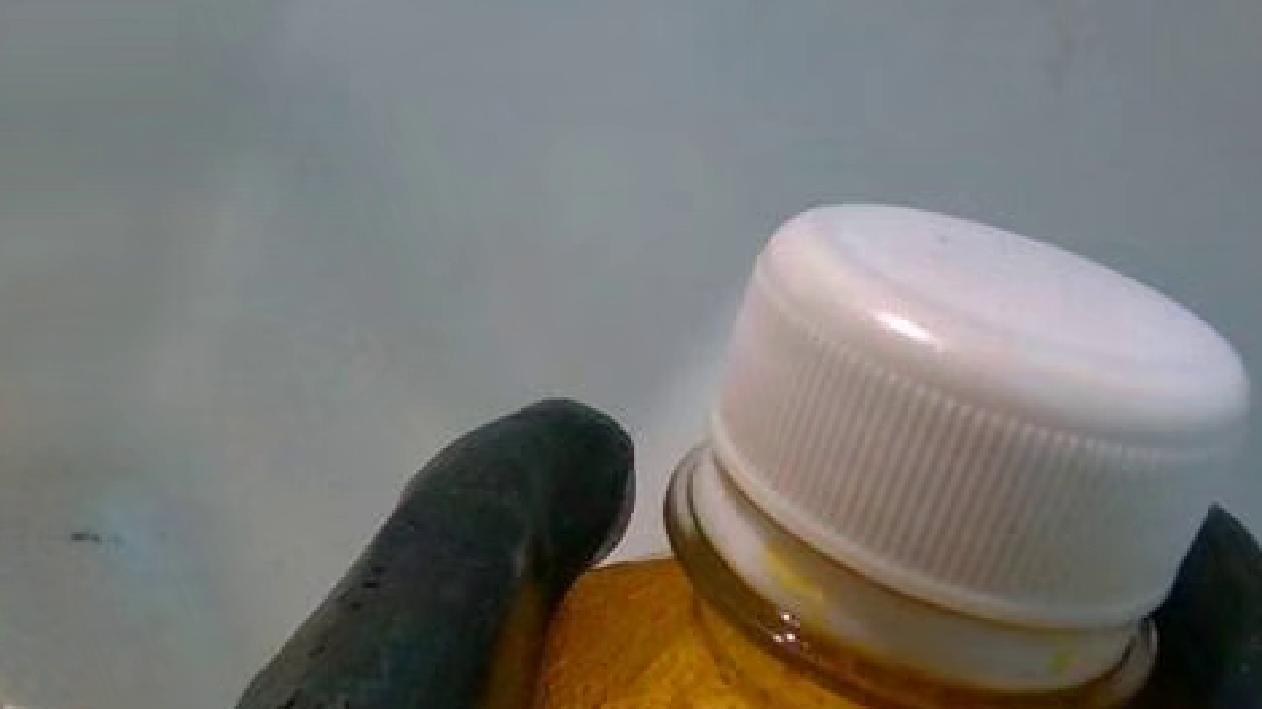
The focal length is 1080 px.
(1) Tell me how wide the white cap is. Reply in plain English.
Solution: To fit around the white cap, the fingers should spread 3.1 cm.
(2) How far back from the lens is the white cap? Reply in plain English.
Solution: The depth of the white cap is 5.9 cm.
